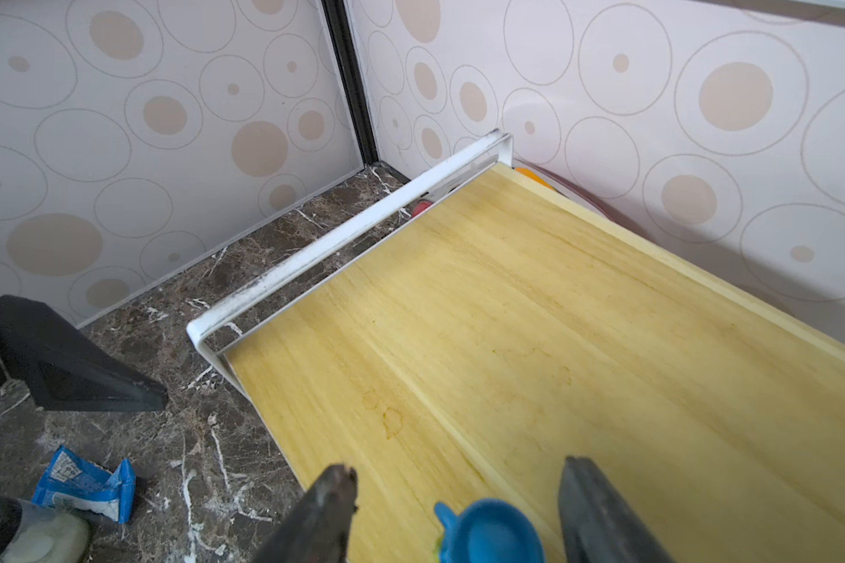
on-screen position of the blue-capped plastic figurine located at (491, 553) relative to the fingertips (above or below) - Below.
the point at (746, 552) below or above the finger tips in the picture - Below.
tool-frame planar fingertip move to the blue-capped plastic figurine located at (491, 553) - Right 0.3 inches, then down 0.4 inches.
